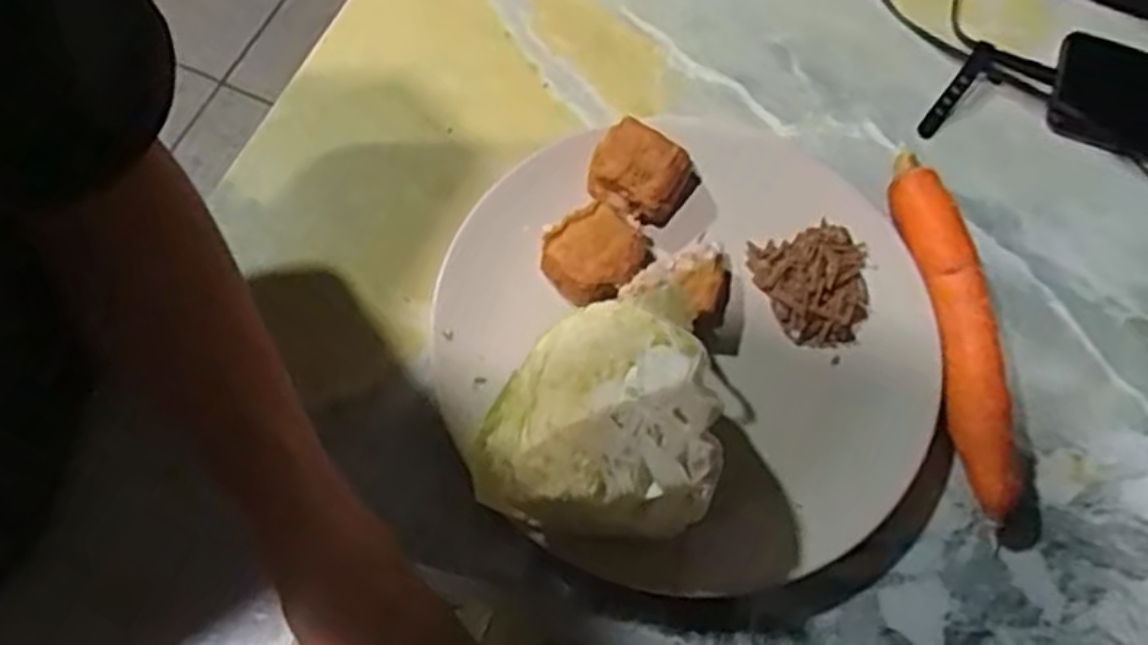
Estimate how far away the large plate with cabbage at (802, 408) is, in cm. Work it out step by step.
Opposite edges: (431, 355), (939, 355)
Actual size ≈ 24.6 cm
Size in the image = 939 − 431 = 508 px
Focal length ≈ 930 px
Depth = focal length × actual size / size in the image = 930 × 24.6 / 508 = 45.0 cm
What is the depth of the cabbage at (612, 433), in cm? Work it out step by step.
Opposite edges: (471, 451), (722, 449)
Actual size ≈ 11.5 cm
Size in the image = √((722 − 471)² + (451 − 449)²) = 251 px
Depth = focal length × actual size / size in the image = 930 × 11.5 / 251 = 42.6 cm
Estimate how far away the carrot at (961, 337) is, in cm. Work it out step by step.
Opposite edges: (907, 151), (1006, 517)
Actual size ≈ 19.6 cm
Size in the image = √((1006 − 907)² + (517 − 151)²) = 379 px
Depth = focal length × actual size / size in the image = 930 × 19.6 / 379 = 48.1 cm
